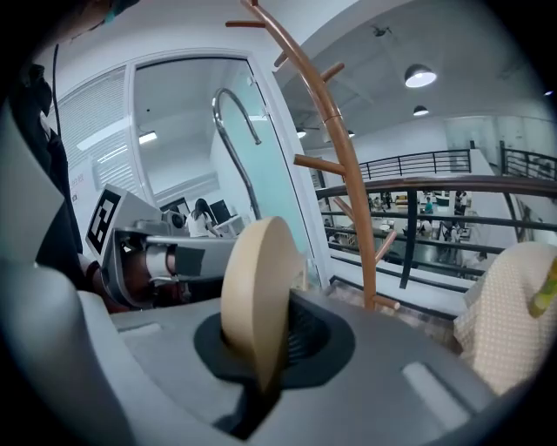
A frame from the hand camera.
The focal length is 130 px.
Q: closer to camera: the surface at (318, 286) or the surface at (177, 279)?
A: From the camera's viewpoint, the closer of the surface at (318, 286) and the surface at (177, 279) is the surface at (177, 279).
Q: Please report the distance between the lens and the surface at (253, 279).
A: The surface at (253, 279) has a depth from the camera of 0.2 feet.
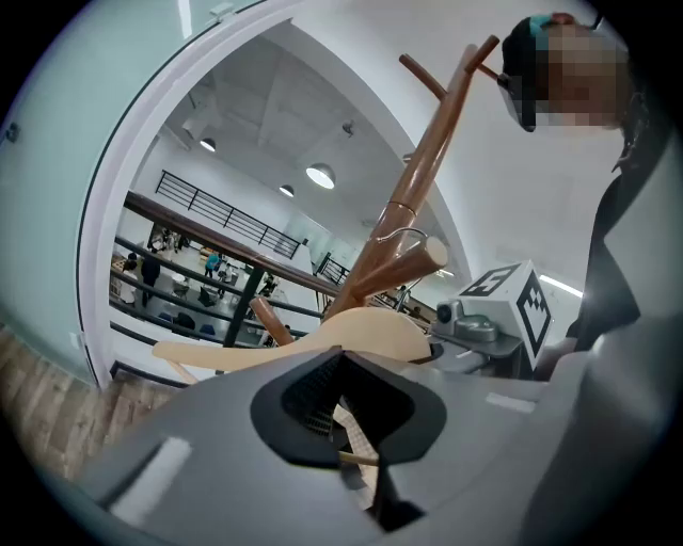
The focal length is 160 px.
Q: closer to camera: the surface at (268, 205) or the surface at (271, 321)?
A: From the camera's viewpoint, the closer of the surface at (268, 205) and the surface at (271, 321) is the surface at (271, 321).
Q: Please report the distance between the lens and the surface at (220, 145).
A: The surface at (220, 145) has a depth from the camera of 12.6 feet.
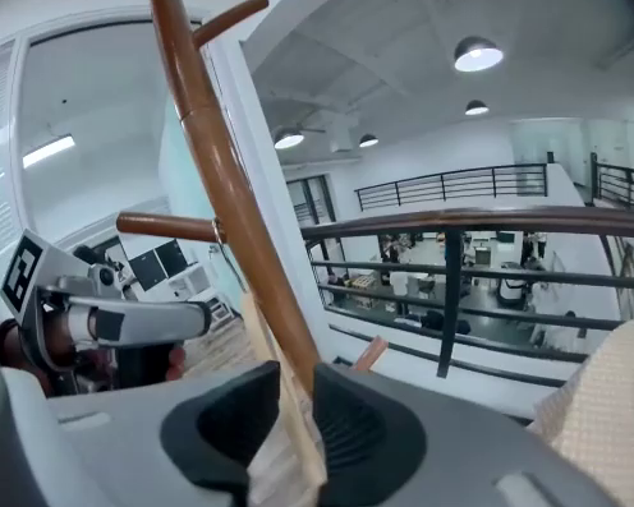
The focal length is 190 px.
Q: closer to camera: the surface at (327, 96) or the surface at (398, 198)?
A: From the camera's viewpoint, the closer of the surface at (327, 96) and the surface at (398, 198) is the surface at (327, 96).
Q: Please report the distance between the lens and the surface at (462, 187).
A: The surface at (462, 187) has a depth from the camera of 16.9 feet.
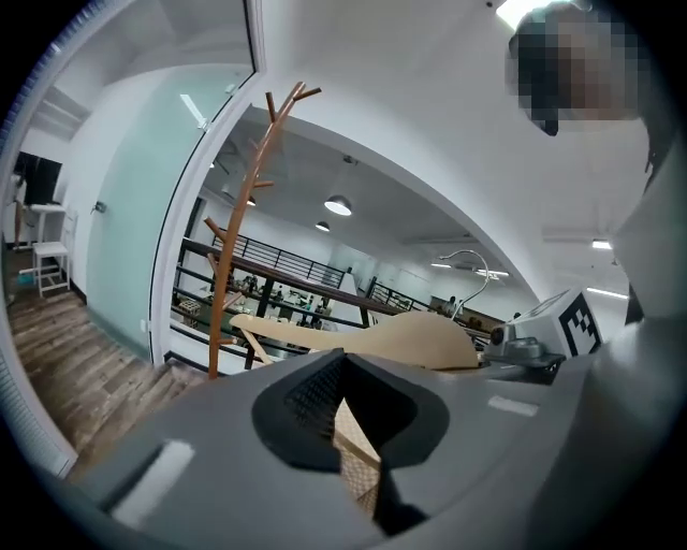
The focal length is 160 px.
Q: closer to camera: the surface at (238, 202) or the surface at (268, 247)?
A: From the camera's viewpoint, the closer of the surface at (238, 202) and the surface at (268, 247) is the surface at (238, 202).
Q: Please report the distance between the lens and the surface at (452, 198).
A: The surface at (452, 198) has a depth from the camera of 4.6 feet.
